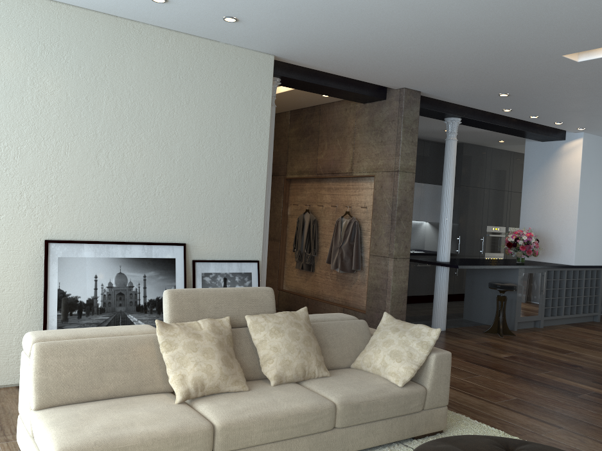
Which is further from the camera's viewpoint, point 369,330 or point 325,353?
point 369,330

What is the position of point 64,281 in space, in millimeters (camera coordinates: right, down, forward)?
(-1864, 441, 4461)

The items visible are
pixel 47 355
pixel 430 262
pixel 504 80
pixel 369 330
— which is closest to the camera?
pixel 47 355

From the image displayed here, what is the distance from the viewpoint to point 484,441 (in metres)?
2.93

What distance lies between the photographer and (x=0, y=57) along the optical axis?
13.7ft

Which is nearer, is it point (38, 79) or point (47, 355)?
point (47, 355)

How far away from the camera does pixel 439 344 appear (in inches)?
271

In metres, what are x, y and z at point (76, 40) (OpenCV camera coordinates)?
(-1.78, -1.47, 4.48)

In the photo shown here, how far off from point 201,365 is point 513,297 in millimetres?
6115

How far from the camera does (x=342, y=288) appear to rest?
7497 millimetres

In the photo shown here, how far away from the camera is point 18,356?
14.3 feet

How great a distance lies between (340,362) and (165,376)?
51.0 inches

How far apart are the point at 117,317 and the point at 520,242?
611 centimetres

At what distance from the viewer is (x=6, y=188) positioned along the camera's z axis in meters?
4.25

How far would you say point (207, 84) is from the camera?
515 cm

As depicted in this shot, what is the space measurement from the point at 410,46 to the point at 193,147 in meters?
2.12

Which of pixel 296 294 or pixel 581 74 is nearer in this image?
pixel 581 74

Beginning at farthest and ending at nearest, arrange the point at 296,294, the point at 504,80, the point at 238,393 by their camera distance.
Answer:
the point at 296,294
the point at 504,80
the point at 238,393

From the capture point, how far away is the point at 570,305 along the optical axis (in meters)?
9.05

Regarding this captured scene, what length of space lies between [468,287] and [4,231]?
263 inches

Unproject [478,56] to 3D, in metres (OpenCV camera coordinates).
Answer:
(1.61, -1.54, 5.18)

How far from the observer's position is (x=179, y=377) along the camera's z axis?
10.4 ft

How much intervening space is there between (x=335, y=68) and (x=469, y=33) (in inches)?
65.2
